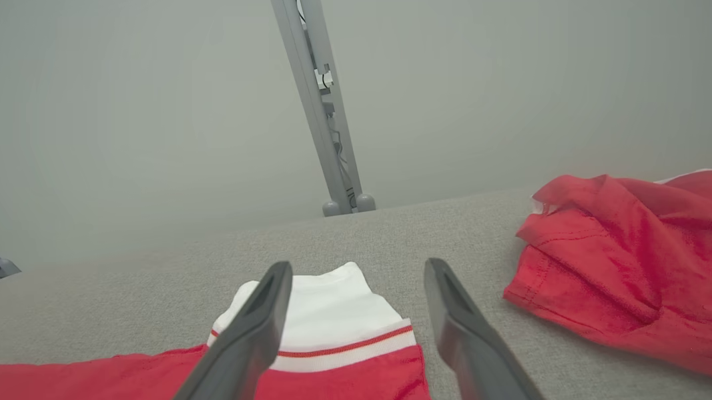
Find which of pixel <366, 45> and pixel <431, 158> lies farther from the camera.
pixel <431, 158>
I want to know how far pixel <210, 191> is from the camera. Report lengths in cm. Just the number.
70.4
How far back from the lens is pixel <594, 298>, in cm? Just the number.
21.1
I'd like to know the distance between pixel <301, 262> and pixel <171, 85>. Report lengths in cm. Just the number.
45.9
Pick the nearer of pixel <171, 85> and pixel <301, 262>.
pixel <301, 262>
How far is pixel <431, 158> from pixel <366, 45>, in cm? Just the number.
23.6
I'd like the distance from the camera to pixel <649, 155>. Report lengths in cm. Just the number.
60.7
